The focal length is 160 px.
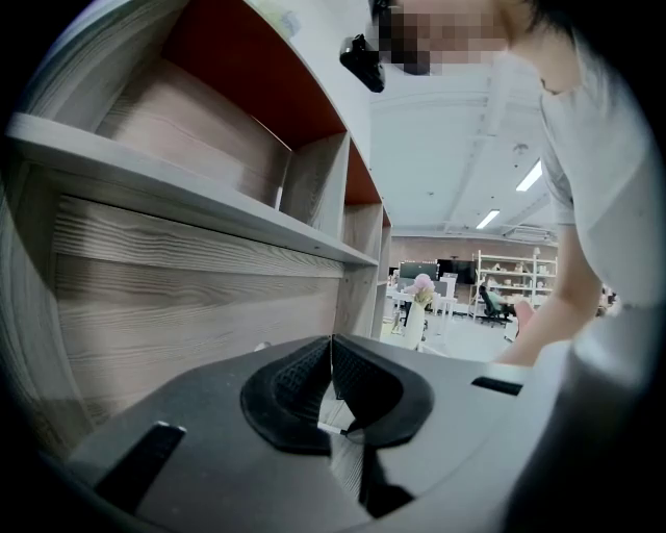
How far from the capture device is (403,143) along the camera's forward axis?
5.764 ft

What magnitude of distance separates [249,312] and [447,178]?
11.210ft

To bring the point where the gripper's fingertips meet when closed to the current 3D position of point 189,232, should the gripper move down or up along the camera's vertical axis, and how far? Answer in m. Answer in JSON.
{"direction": "up", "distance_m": 0.090}

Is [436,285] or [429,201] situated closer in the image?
[436,285]

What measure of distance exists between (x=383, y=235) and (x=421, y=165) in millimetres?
2358

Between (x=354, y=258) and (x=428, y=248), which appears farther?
(x=428, y=248)

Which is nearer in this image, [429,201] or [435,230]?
[429,201]

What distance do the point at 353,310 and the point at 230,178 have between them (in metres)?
0.48

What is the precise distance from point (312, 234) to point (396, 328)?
312.0 centimetres

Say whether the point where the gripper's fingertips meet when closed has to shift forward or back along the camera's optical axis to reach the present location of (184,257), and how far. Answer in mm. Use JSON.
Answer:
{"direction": "forward", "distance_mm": 43}

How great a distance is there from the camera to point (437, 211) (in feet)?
11.65

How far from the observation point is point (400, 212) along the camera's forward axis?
4.06m

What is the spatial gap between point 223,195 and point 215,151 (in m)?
0.17

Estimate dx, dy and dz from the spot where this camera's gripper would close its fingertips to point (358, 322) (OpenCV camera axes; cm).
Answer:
(8.3, 14.4, 38.4)

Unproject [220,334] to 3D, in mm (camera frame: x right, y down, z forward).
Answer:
(-179, 118, 210)

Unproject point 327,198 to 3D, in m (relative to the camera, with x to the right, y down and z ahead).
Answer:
(-0.005, -0.099, 0.232)

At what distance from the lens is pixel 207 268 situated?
0.18 metres

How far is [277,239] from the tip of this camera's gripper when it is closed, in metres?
0.16

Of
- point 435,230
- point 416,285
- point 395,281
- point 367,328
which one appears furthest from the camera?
point 435,230

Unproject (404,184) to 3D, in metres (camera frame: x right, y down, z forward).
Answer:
(1.455, -1.539, 2.759)

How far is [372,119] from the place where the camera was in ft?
4.83

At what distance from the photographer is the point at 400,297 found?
2.42 meters

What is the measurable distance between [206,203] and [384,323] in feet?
9.70

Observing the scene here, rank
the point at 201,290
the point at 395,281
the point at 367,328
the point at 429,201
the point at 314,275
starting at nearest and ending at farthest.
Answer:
the point at 201,290, the point at 314,275, the point at 367,328, the point at 395,281, the point at 429,201

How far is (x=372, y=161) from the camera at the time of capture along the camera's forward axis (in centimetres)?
228.5

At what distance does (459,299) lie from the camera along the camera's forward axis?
3796mm

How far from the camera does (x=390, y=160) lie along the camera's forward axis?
217.9 centimetres
